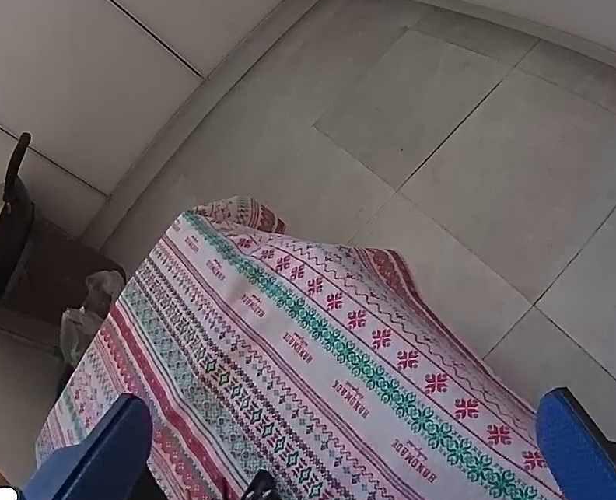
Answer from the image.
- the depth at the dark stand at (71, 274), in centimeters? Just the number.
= 101.4
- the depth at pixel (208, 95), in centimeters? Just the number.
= 120.6
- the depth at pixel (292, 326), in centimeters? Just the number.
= 40.3
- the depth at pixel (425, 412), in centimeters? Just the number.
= 29.3
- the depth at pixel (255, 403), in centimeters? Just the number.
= 39.0
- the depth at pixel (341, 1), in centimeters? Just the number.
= 114.6
